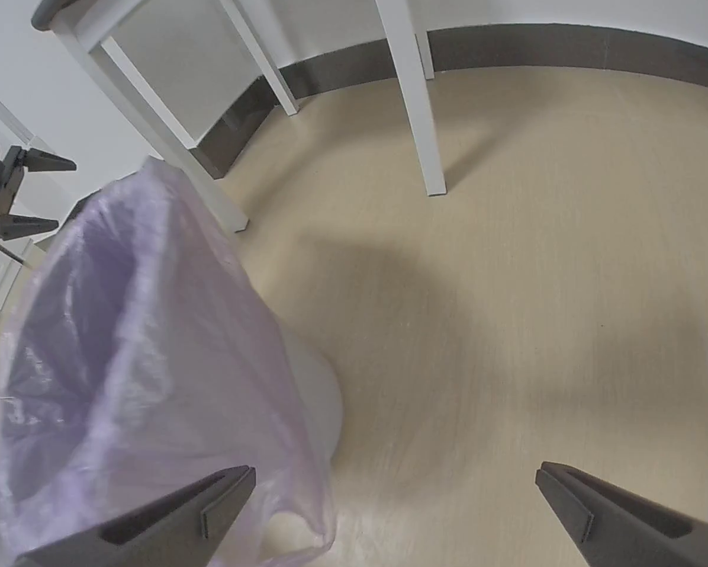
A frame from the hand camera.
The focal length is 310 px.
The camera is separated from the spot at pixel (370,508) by twenty-four centimetres.
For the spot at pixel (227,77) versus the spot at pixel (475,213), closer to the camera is the spot at pixel (475,213).
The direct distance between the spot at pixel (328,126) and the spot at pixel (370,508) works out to sixty-five centimetres.
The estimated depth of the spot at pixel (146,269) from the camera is eleven centimetres.
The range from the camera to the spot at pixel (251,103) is seventy centimetres.
